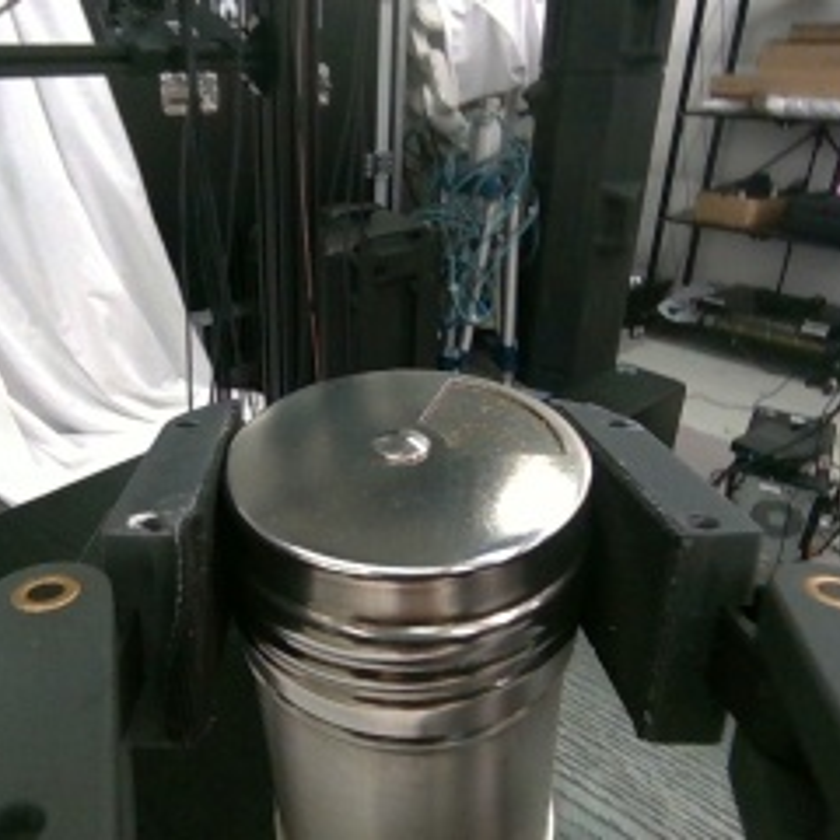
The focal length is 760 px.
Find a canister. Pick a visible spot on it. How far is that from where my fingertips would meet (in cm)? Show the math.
Where the fingertips would meet: pixel (385, 462), depth ≈ 11.2 cm
Canister: pixel (407, 579), depth ≈ 6.8 cm
Forward = object depth − fingertip depth = 6.8 − 11.2 = -4.4 cm
Right of the fingertips ≈ -0.1 cm
Down from the fingertips ≈ 0.8 cm
Total distance = √(forward² + right² + down²) = √((-4.4)² + (-0.1)² + 0.8²) = 4.5 cm
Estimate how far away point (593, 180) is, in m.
2.137
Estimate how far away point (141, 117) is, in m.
1.837
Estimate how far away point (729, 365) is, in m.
2.665
